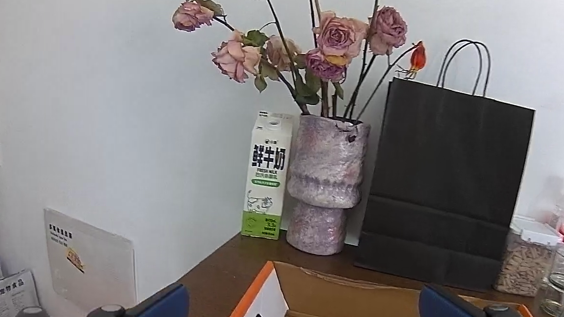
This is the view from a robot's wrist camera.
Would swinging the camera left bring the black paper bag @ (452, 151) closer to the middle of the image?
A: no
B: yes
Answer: A
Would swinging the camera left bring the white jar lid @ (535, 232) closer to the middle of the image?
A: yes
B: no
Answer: B
